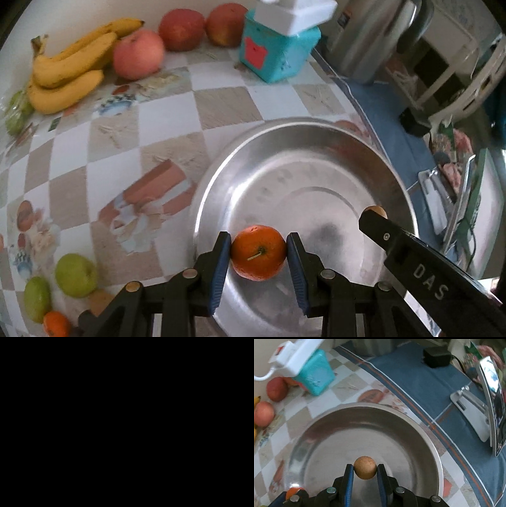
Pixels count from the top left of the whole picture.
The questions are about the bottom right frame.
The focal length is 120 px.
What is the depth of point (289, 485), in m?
0.155
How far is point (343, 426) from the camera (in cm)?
18.3
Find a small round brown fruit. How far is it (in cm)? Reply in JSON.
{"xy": [365, 467], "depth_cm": 11.9}
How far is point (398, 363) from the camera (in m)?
0.232
